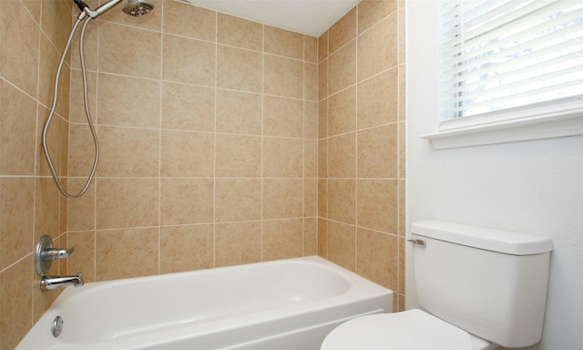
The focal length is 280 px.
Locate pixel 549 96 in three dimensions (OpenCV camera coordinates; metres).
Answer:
(0.84, -0.26, 0.93)

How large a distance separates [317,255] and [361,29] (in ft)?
5.07

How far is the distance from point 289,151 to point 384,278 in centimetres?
103

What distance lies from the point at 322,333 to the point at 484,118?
1110mm

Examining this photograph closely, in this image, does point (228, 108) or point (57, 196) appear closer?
point (57, 196)

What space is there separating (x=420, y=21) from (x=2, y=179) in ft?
5.65

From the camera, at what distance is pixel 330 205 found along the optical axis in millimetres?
1987

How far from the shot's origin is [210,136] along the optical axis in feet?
5.89

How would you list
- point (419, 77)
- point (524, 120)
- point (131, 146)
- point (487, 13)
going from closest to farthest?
point (524, 120) < point (487, 13) < point (419, 77) < point (131, 146)

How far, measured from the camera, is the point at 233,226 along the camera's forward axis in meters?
1.86

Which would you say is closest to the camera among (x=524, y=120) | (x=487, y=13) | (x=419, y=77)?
(x=524, y=120)

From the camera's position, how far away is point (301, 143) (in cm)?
207

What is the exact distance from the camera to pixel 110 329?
1.48 metres

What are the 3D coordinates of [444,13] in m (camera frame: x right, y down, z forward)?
(0.67, -0.71, 1.25)

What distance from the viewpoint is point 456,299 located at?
3.37 ft

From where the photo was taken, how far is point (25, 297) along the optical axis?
1.01 metres

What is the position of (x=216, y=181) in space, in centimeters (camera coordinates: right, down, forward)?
(-48, 4, 181)

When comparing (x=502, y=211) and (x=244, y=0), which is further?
(x=244, y=0)

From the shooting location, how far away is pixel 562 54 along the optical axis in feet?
2.94

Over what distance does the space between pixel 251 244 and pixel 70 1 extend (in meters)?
1.71

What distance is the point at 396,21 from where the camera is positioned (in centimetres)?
144

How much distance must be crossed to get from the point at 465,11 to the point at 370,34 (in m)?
0.54
